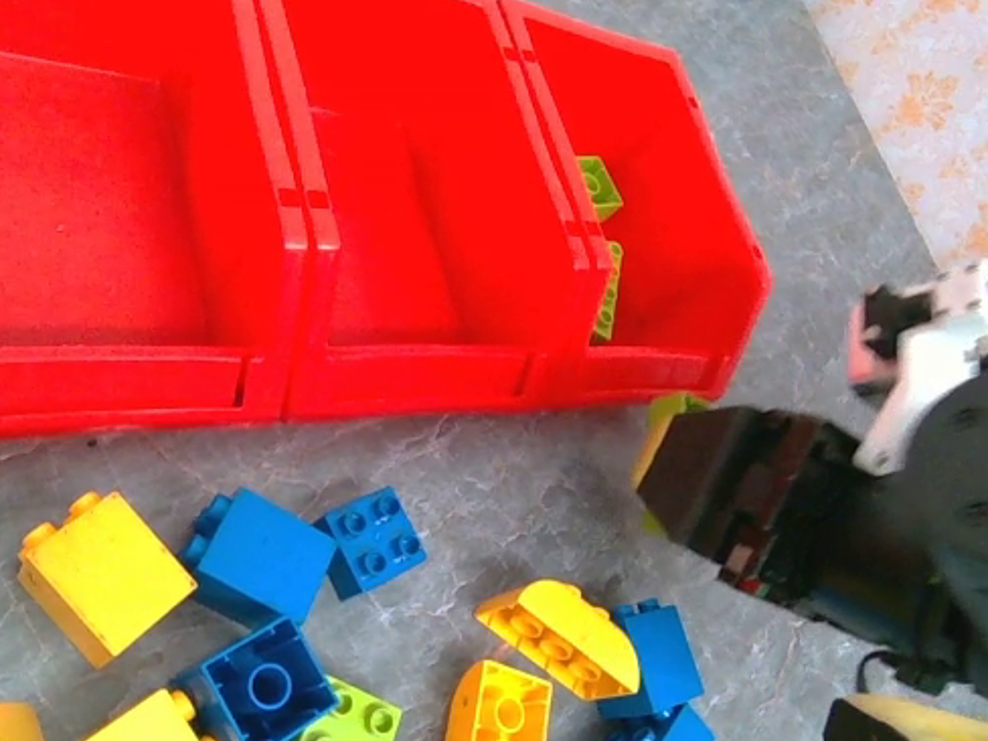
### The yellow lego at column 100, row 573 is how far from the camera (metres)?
0.23 m

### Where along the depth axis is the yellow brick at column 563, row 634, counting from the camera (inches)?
12 in

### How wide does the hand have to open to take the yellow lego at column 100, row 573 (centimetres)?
4 cm

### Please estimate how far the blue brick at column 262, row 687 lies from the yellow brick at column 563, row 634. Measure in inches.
5 in

